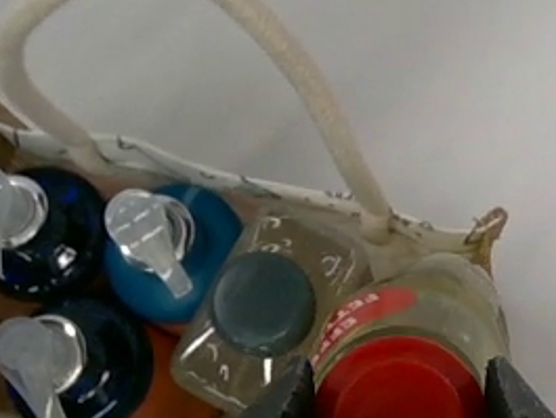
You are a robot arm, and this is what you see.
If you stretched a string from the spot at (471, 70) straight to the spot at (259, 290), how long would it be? 10.4 inches
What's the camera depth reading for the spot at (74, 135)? 12.7 inches
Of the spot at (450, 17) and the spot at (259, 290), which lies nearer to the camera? the spot at (259, 290)
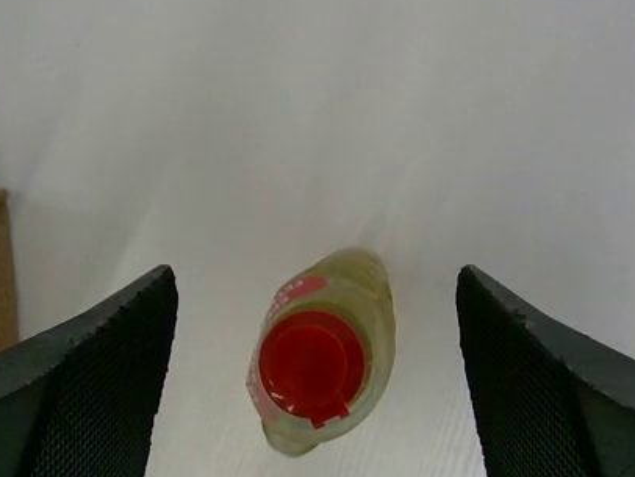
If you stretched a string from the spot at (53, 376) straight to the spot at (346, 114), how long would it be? 12.3 inches
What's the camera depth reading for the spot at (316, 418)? 6.4 inches
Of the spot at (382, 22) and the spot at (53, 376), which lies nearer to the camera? the spot at (53, 376)
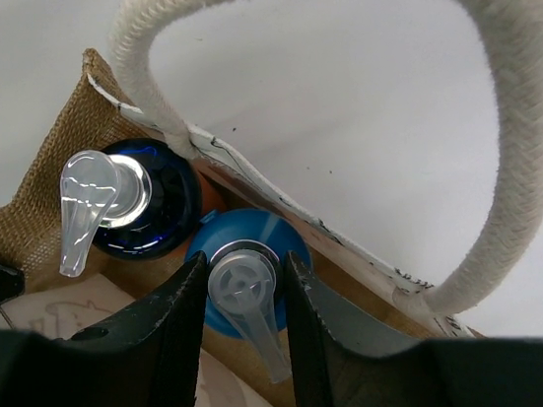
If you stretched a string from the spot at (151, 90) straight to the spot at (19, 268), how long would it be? 4.6 inches
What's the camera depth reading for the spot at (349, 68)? 12.3 inches
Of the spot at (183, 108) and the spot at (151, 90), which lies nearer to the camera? the spot at (151, 90)
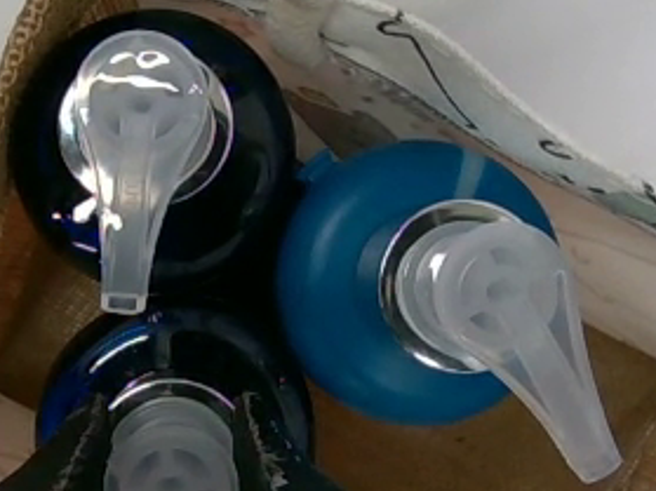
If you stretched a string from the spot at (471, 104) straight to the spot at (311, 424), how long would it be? 2.6 inches
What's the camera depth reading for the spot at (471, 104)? 6.4 inches
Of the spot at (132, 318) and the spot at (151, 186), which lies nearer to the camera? the spot at (151, 186)
